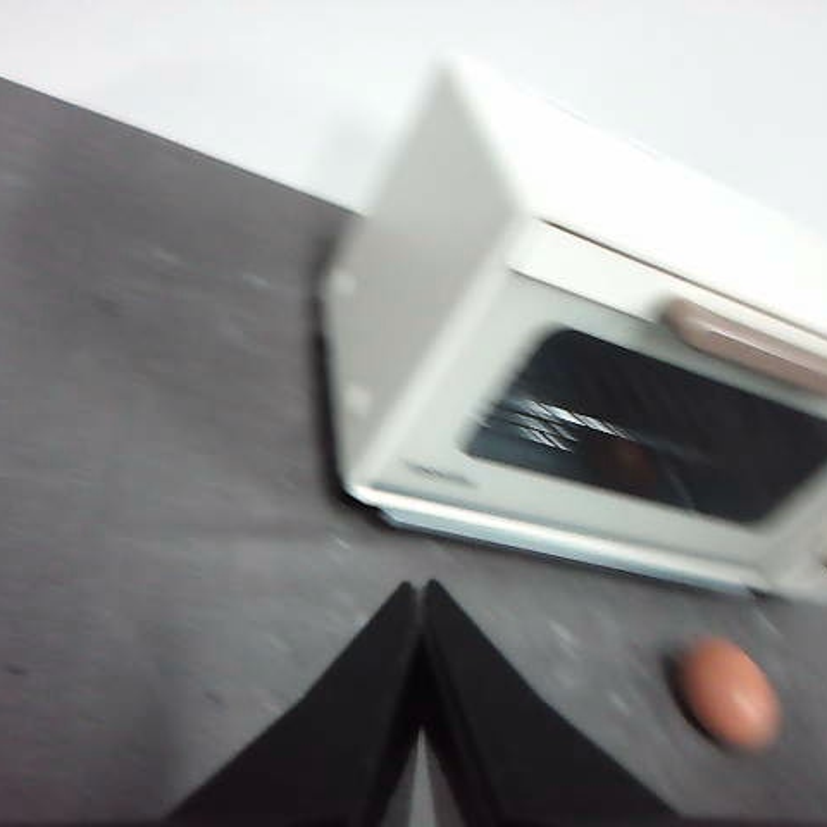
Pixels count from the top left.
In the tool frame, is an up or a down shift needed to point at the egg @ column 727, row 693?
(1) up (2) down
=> (2) down
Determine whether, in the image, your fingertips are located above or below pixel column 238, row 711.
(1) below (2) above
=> (2) above
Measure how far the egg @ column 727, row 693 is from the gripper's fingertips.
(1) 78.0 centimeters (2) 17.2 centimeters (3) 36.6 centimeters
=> (3) 36.6 centimeters
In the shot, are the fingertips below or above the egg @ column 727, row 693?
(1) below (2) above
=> (2) above
